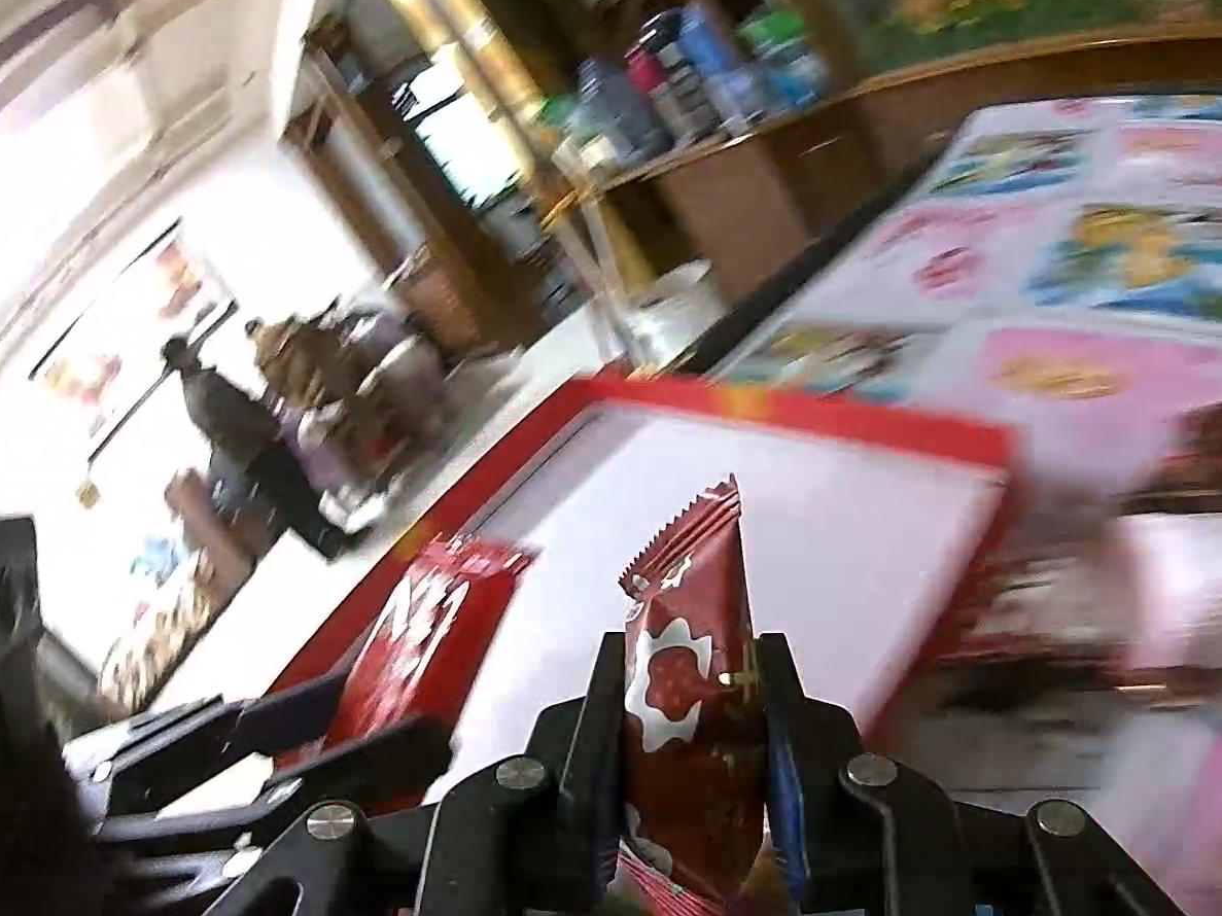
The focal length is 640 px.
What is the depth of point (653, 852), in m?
0.08
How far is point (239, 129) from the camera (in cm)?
334.5
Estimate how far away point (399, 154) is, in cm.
301.4
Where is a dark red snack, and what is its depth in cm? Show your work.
Pixel: (698, 735)
Edges: (625, 713), (762, 711)
Size in pixels = sqrt((762 - 625)^2 + (713 - 711)^2) = 137 px
Real size ≈ 2.1 cm
Depth = focal length * real size / size in pixels = 640 * 2.1 / 137 = 9.8 cm
